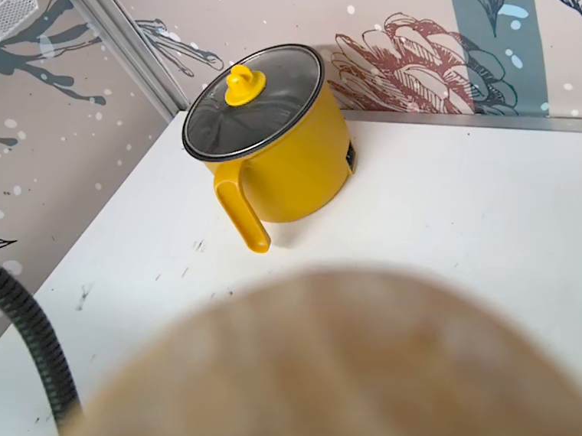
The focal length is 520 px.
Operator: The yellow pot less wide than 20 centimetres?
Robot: yes
